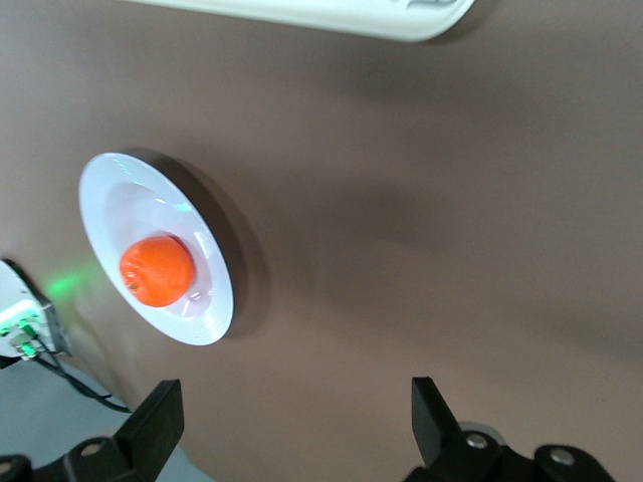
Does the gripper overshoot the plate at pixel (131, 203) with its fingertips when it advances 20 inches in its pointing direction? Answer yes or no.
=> Yes.
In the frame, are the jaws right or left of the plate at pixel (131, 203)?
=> Right.
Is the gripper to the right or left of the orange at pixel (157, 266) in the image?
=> Right.
